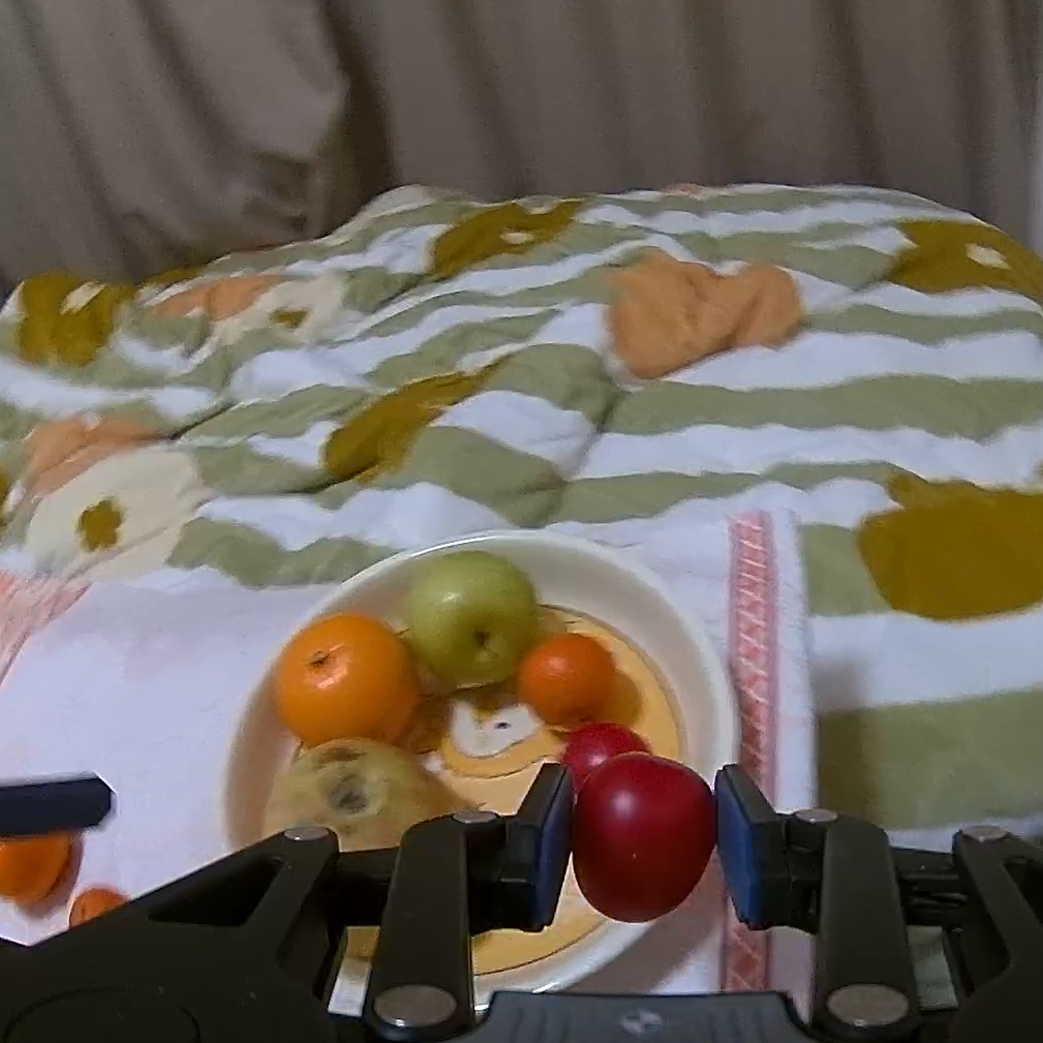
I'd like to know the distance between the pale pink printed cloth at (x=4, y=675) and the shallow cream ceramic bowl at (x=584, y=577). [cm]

~39.7 centimetres

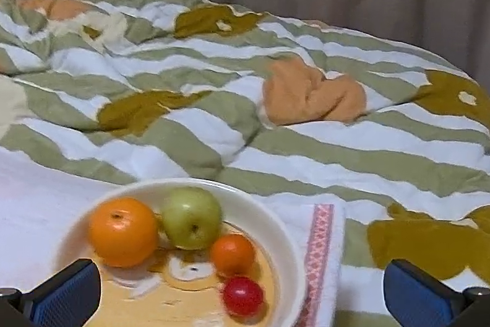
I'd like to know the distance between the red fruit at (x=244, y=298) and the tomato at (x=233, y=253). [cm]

~3.8 centimetres

